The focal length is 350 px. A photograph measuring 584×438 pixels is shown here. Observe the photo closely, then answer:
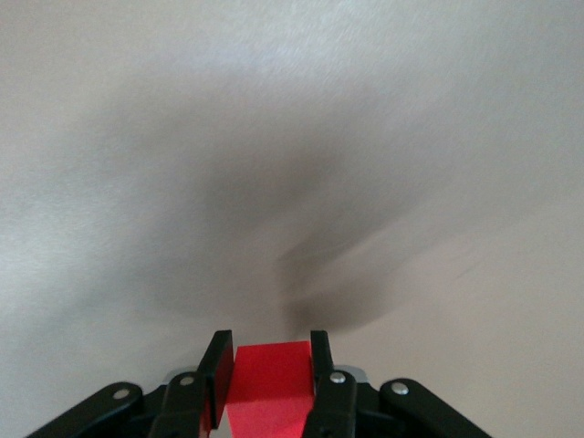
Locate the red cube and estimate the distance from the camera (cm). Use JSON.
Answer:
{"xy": [269, 385], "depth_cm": 14.2}

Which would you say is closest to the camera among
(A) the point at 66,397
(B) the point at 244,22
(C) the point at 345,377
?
(C) the point at 345,377

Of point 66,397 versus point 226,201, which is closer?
point 226,201

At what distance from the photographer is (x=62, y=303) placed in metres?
0.188

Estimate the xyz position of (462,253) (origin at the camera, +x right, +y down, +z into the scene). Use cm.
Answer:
(9.2, 1.8, 19.3)

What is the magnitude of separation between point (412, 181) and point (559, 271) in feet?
0.354

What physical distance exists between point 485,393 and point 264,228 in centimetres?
18.6

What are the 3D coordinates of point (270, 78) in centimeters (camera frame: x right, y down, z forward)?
(-1.0, -6.3, 15.6)

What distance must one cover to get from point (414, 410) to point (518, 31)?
0.163 meters

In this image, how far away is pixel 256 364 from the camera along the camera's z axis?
0.154 metres

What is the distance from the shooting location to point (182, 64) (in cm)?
15.2

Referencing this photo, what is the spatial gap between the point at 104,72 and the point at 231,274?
111mm

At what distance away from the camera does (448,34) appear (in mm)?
154

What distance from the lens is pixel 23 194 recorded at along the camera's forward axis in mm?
167

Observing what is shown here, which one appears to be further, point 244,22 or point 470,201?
point 470,201

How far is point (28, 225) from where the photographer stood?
0.172 metres

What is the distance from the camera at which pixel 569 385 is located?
232 millimetres

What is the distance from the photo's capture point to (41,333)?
0.193m
